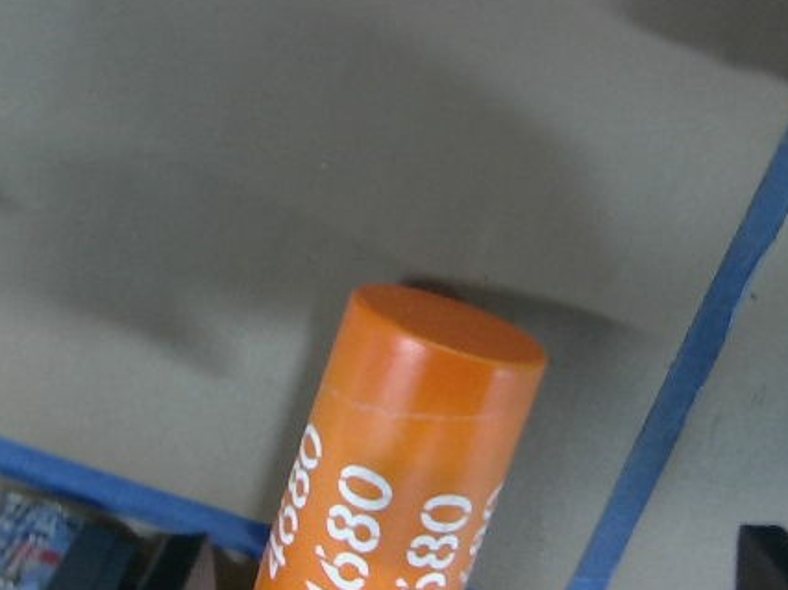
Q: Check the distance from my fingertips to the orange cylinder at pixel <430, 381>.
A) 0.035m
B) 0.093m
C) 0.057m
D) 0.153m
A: A
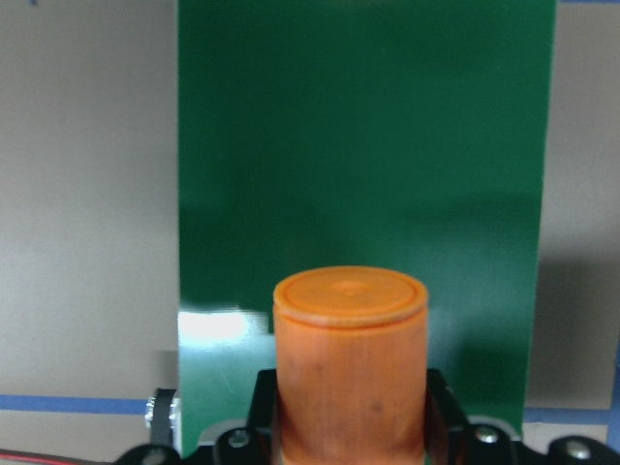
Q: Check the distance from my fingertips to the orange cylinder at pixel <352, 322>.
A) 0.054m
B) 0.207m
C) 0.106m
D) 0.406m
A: A
